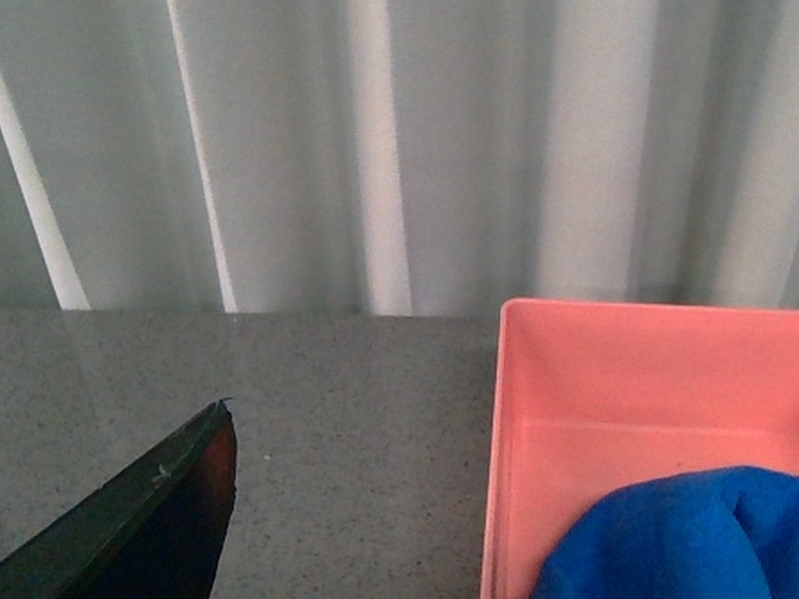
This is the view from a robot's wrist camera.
how far in front of the tool tip is the bin at pixel x=607, y=384, along the approach
[1] 5.7 inches
[2] 12.6 inches

2

I'm teleoperating. How do I nudge the gripper in its own frame to get to the towel at pixel x=706, y=581?
[1] right by 4.0 inches, down by 8.6 inches, forward by 5.2 inches
[2] left by 4.0 inches, up by 8.6 inches, forward by 5.2 inches
[3] left by 4.0 inches, down by 8.6 inches, forward by 5.2 inches
[4] right by 4.0 inches, up by 8.6 inches, forward by 5.2 inches

1

sideways move needed to align with the bin at pixel x=607, y=384?
[1] right by 3.6 inches
[2] left by 3.6 inches

1

